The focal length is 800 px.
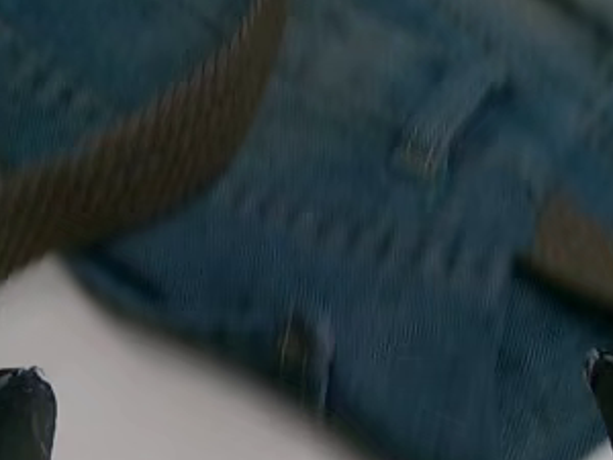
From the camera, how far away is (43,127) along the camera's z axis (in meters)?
0.21

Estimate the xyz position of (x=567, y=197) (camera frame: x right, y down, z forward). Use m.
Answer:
(0.073, -0.009, 0.229)

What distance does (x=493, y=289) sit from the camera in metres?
0.20

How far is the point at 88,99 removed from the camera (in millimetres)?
211

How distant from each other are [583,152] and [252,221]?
10.6cm

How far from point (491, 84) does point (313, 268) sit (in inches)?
3.63

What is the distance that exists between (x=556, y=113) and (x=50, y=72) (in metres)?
0.15

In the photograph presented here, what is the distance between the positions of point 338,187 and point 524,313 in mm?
57

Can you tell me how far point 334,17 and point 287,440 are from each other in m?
0.13

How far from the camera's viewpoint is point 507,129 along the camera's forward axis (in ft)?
0.78

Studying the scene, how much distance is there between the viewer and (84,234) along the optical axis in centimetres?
19.5

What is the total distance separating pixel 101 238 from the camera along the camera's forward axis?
197mm

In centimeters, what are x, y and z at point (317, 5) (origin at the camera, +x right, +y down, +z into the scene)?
(0.3, -6.9, 25.6)

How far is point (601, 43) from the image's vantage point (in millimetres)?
274

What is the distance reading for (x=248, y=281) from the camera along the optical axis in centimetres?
19.2

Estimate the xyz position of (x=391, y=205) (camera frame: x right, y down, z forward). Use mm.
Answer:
(21, -6, 208)

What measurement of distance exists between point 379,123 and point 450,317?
6.2 cm

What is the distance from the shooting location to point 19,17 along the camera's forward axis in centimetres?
22.1
